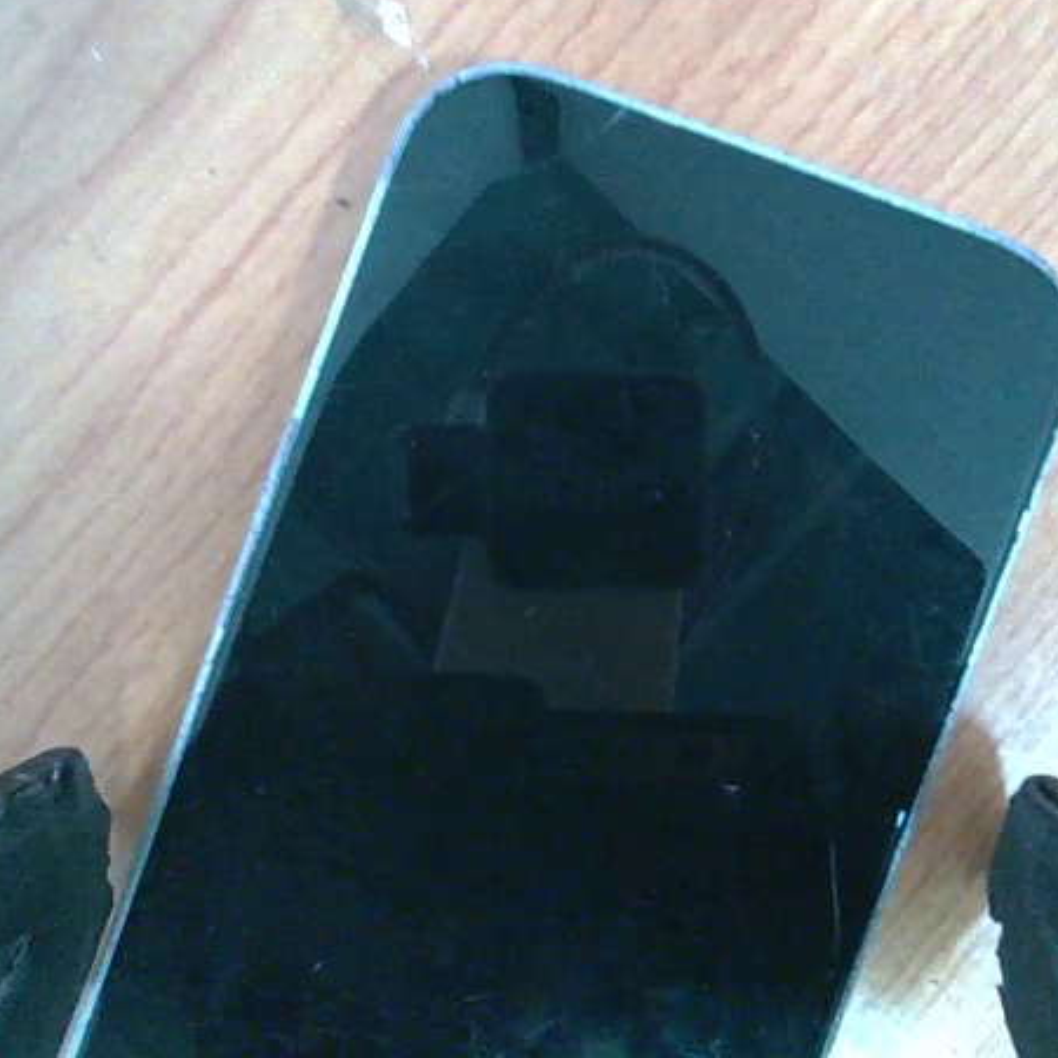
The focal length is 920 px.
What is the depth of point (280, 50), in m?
0.099
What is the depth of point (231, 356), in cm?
9.9
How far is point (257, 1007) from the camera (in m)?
0.097
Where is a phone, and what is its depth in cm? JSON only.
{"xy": [650, 492], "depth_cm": 9.4}
